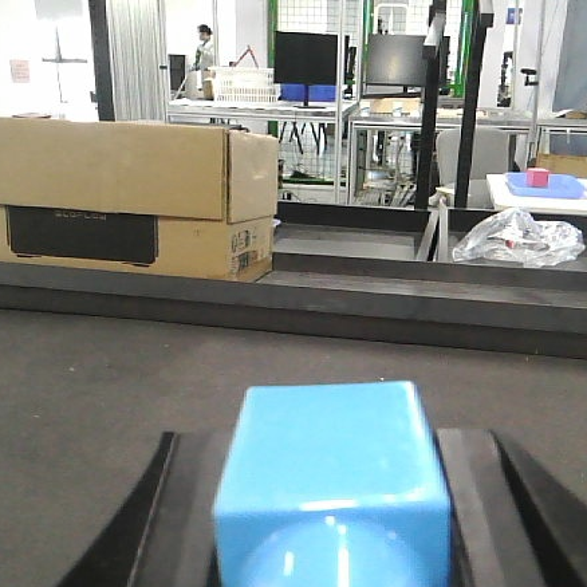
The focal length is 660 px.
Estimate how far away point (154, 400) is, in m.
0.773
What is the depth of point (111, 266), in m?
0.989
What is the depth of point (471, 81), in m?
1.701
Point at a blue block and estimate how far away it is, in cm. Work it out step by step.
Location: (331, 471)
Endpoints: (215, 511), (452, 511)
Apparent size = 452 - 215 = 237 px
True size: about 3.0 cm
Distance = focal length * true size / apparent size = 660 * 3.0 / 237 = 8.4 cm
